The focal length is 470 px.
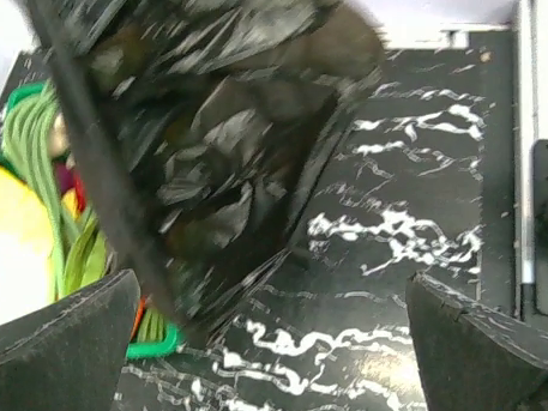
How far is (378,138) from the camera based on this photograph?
581 mm

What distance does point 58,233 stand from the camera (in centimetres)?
51.9

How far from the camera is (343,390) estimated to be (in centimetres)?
47.9

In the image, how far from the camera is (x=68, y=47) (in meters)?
0.19

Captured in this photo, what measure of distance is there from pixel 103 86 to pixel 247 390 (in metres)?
0.39

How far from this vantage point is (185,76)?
210mm

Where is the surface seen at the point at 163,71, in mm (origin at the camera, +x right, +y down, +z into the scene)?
(-48, -59, 207)

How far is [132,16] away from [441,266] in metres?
0.42

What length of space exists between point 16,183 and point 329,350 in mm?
387

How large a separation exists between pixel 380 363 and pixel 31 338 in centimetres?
44.7

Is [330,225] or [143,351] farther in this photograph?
[330,225]

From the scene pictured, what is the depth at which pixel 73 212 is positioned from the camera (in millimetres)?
566

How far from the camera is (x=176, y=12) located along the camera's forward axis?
0.670 ft

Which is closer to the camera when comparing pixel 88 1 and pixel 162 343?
pixel 88 1

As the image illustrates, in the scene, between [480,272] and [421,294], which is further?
[480,272]

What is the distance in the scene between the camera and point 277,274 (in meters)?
0.54

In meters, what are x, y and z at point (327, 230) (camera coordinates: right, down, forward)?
(0.063, 0.030, 0.548)
